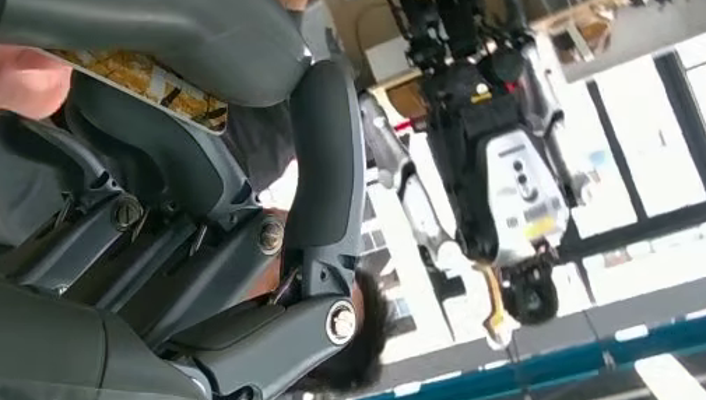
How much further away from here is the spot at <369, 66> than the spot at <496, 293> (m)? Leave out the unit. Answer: 0.54
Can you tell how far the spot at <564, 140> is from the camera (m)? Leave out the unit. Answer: 2.09
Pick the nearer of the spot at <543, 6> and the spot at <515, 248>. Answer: spot at <515, 248>
